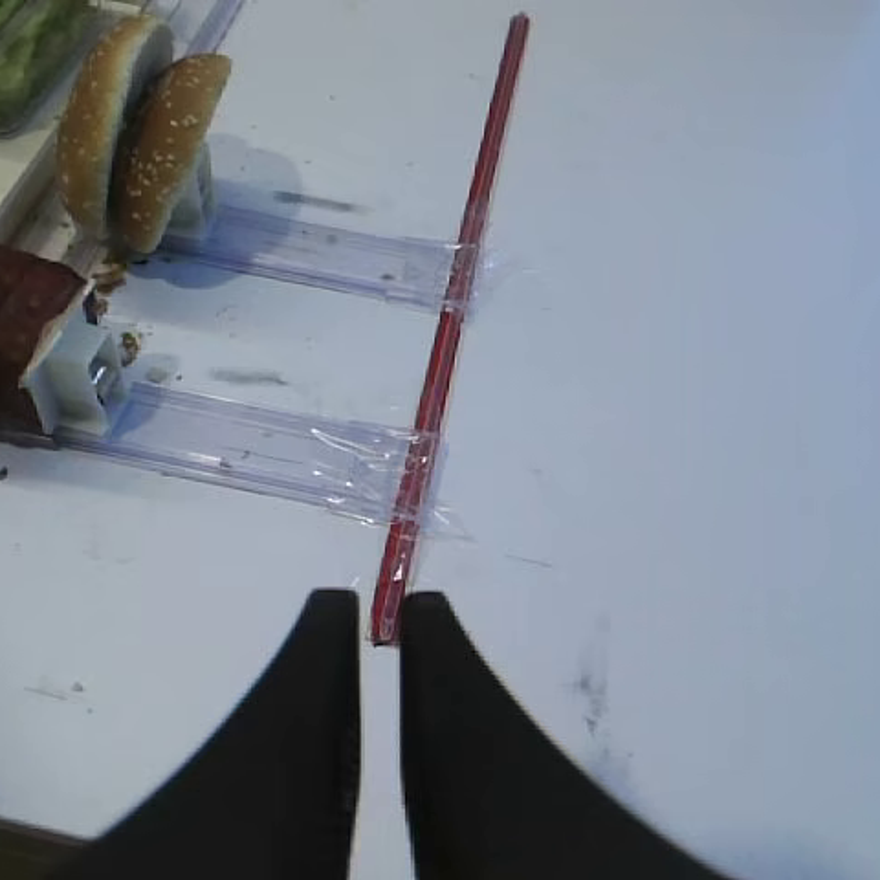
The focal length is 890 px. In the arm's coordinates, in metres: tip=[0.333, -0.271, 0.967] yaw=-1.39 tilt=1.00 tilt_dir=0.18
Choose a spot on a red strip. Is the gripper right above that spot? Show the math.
Red strip: at (450, 312)
Where the gripper would land: (364, 876)
Offset right in the picture ≈ 0.033 m
Offset up in the picture ≈ 0.220 m
Picture right, in the arm's axes = (cos(yaw), sin(yaw)) = (cos(-1.39), sin(-1.39)) = (0.180, -0.984)
Picture up, in the arm's axes = (-sin(yaw), cos(yaw)) = (0.984, 0.180)
Move = offset right × picture right + offset up × picture up = 0.033 × (0.180, -0.984) + 0.220 × (0.984, 0.180) = (0.222, 0.007) m
New position = tip + move = (0.333, -0.271) + (0.222, 0.007) = (0.555, -0.264) m
Distance to move = √(0.222² + 0.007²) = 0.222 m
Lined up (within 0.02 m)? 0.222 ≥ 0.02, so no
